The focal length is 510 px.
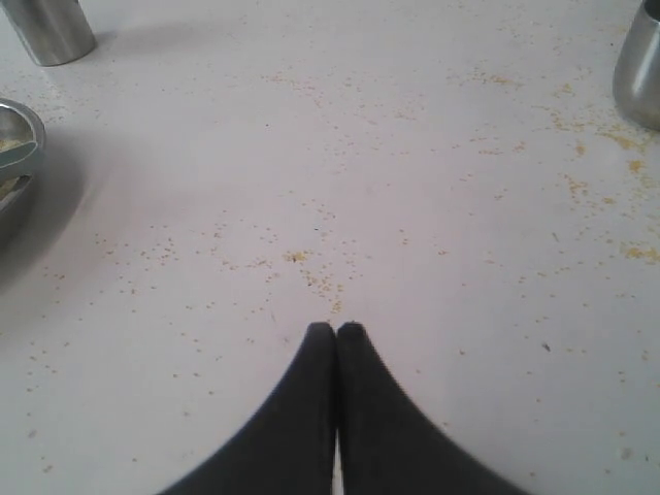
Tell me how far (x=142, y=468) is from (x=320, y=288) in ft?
0.394

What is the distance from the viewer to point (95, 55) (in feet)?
1.751

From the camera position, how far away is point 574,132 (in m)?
0.368

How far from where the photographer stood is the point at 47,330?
27.8 cm

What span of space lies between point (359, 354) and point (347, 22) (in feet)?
1.642

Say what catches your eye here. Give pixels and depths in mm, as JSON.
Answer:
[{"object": "speckled bench", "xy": [413, 206], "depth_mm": 326}]

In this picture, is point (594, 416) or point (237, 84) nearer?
point (594, 416)

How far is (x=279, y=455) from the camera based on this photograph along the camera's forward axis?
0.067 metres

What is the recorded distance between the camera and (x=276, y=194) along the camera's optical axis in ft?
1.136

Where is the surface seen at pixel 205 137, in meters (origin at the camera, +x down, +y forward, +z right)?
(-0.069, 0.406, -0.098)

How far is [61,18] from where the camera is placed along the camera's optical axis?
1.622 ft

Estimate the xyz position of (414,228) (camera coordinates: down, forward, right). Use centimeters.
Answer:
(0.2, 31.1, 5.3)

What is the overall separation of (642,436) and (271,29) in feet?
1.577

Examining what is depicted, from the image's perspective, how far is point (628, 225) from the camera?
0.298m

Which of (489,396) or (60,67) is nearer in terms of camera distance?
(489,396)

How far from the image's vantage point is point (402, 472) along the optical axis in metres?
0.062

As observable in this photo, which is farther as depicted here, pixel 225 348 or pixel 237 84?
pixel 237 84

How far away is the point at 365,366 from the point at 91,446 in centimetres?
19.0
